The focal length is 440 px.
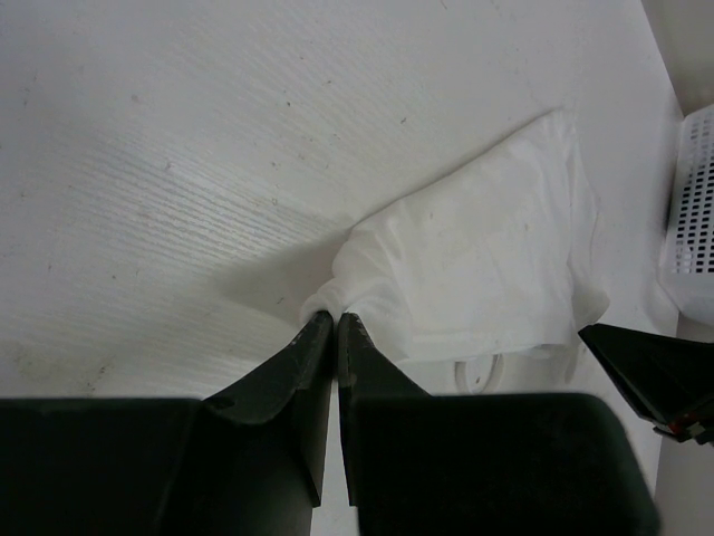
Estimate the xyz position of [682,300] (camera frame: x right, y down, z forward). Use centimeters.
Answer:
(49.7, 4.0, 64.1)

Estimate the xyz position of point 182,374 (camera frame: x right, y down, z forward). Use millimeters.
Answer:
(-67, 40, 175)

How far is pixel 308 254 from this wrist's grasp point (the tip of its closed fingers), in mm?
70

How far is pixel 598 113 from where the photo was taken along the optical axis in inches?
17.48

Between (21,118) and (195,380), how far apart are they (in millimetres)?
110

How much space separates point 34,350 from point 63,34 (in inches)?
4.13

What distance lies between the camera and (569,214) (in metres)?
0.391

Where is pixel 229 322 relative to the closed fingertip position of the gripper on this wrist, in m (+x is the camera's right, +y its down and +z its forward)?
(-0.047, 0.004, 0.038)

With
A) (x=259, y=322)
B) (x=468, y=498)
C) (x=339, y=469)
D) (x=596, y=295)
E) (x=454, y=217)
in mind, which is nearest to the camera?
(x=468, y=498)

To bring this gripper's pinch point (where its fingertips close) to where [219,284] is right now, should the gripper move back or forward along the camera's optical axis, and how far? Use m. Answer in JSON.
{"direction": "forward", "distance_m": 0.034}

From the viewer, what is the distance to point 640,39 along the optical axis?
523 mm

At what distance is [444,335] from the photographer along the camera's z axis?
0.266 m

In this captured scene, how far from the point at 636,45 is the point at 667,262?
293mm

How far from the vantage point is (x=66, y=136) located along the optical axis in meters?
0.145

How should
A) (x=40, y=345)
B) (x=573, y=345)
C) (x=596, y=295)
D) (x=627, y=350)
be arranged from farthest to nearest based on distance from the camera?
(x=596, y=295), (x=573, y=345), (x=627, y=350), (x=40, y=345)

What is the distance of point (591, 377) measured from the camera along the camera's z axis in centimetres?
46.4

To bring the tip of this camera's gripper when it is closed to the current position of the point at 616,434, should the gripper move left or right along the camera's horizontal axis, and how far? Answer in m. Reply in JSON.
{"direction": "right", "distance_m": 0.024}

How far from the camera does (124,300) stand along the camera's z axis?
0.159 m

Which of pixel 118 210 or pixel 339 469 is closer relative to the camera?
pixel 118 210

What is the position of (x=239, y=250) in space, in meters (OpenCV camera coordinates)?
(-0.047, -0.010, 0.188)

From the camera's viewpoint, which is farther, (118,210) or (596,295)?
(596,295)

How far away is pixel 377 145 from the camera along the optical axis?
0.785 feet

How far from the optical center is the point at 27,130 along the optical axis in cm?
13.8

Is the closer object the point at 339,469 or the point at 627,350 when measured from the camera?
the point at 339,469

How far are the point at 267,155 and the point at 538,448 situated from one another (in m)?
0.184

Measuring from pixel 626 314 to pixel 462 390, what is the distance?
0.349 meters

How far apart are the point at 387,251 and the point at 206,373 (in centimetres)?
11.0
